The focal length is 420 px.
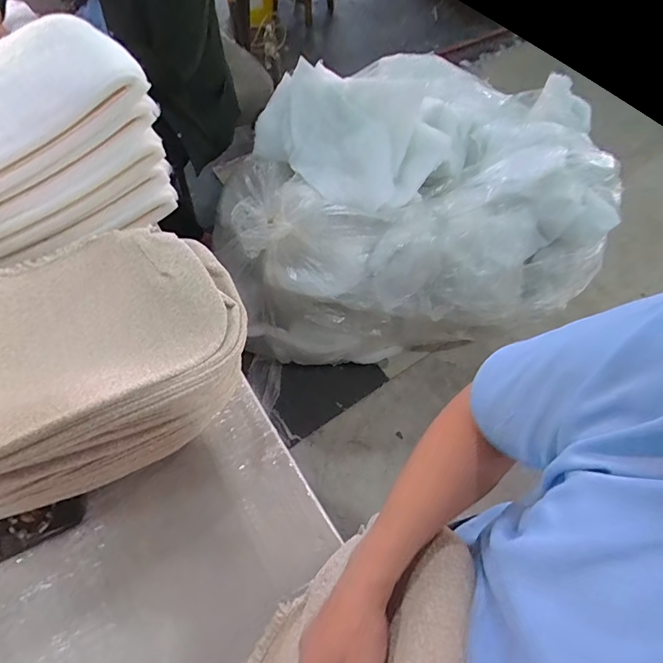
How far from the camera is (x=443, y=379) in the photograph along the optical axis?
1452 millimetres

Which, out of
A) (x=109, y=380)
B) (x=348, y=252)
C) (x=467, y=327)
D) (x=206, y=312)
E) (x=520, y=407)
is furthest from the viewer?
(x=467, y=327)

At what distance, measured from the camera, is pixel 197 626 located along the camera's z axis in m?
0.534

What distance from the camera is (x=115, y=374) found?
1.709ft

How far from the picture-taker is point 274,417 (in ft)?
4.628

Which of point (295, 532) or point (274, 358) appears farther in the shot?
point (274, 358)

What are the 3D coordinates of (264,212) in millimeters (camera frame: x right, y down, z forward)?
(-187, -333, 1174)

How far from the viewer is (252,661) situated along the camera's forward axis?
0.517 meters

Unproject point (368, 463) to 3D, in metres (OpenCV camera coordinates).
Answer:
(0.123, 0.431, 1.379)

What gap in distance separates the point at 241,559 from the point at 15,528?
1.004 ft

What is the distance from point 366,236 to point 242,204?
14.60 inches

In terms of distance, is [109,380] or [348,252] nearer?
[109,380]

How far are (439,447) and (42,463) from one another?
45.1 cm

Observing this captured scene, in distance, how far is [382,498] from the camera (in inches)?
53.05

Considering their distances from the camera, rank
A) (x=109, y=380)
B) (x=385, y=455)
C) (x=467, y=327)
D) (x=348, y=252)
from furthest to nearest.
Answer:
(x=385, y=455), (x=467, y=327), (x=348, y=252), (x=109, y=380)

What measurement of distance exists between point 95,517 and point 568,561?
23.22 inches

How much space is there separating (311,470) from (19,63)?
1.182 metres

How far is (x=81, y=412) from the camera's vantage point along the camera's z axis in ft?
1.530

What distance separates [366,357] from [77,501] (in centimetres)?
98.0

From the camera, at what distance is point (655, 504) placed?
20.4 centimetres

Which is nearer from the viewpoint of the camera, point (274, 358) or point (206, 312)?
point (206, 312)

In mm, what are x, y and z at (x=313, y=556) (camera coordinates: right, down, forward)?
(-24, 312, 583)

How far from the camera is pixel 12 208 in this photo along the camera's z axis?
64.6 cm
